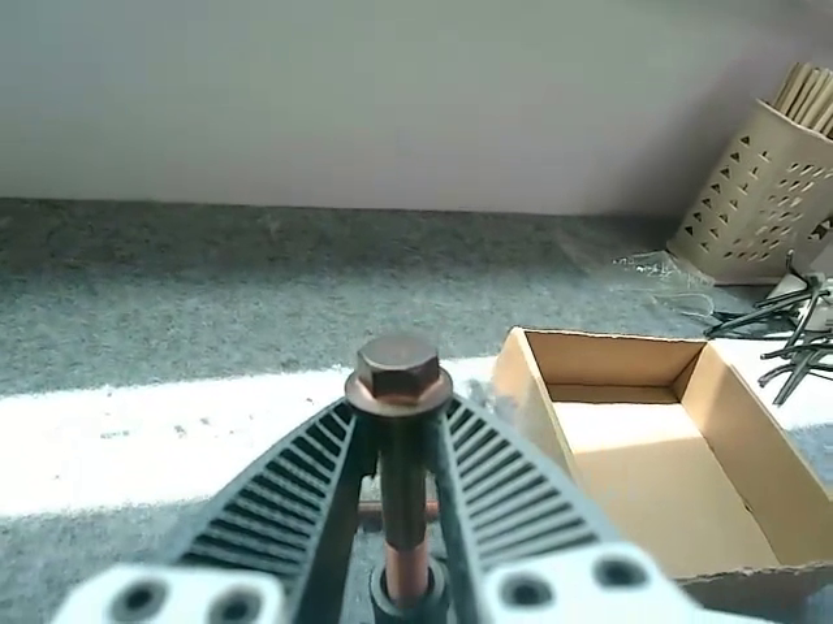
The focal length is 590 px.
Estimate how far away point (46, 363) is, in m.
0.312
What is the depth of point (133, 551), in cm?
25.3
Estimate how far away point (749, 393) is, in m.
0.365
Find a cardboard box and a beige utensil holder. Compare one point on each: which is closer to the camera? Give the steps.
Cardboard box: pixel (655, 425), depth ≈ 39.2 cm
Beige utensil holder: pixel (762, 207), depth ≈ 51.6 cm
Depths: 39.2 < 51.6
Closer: cardboard box
